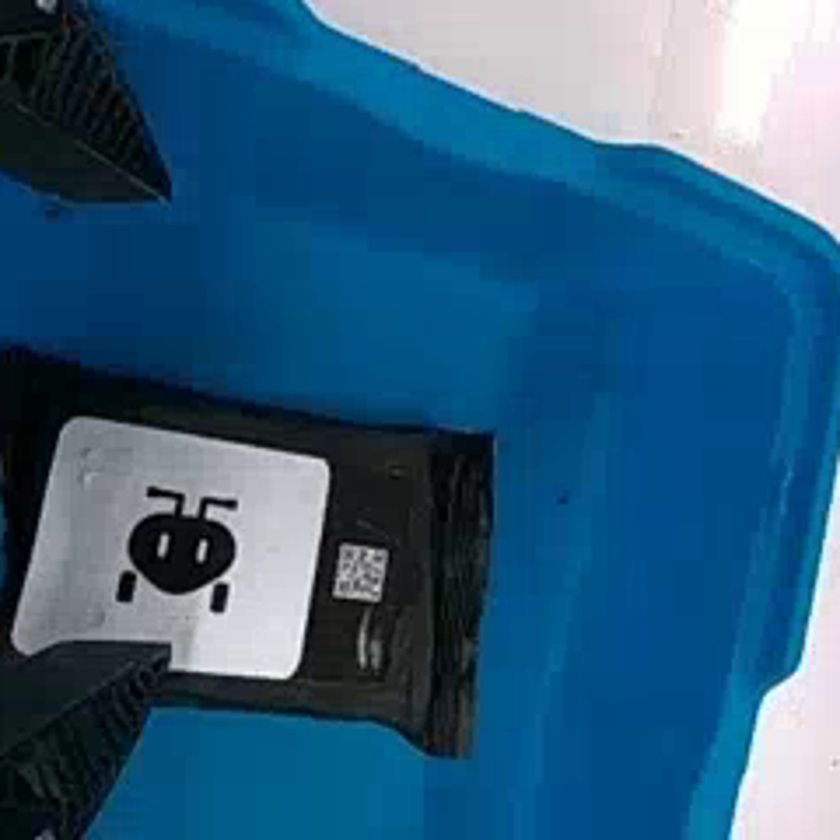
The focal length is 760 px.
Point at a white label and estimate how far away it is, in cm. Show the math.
Location: (183, 516)
Edge pixels: (40, 532), (312, 578)
Size in pixels = √((312 − 40)² + (578 − 532)²) = 276 px
Physical size ≈ 6.5 cm
Depth = focal length × physical size / size in pixels = 760 × 6.5 / 276 = 17.9 cm
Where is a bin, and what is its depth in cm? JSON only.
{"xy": [414, 260], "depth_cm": 23.4}
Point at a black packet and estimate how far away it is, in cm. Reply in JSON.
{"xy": [390, 663], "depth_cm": 20.5}
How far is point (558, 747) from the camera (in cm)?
24.3
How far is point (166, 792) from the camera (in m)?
0.210
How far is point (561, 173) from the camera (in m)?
0.183
